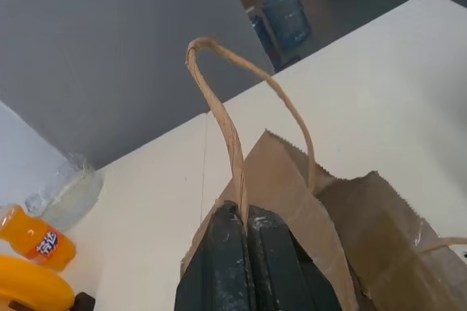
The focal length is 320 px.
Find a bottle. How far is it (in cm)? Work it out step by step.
Location: (32, 238)
Endpoints: (13, 249), (33, 217)
Apparent span = √((33 - 13)² + (249 - 217)²) = 38 px
Actual span ≈ 5.3 cm
Distance = focal length · actual span / apparent span = 320 · 5.3 / 38 = 44.6 cm
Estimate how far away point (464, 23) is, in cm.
38.1
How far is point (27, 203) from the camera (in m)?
0.633
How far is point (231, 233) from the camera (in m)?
0.076
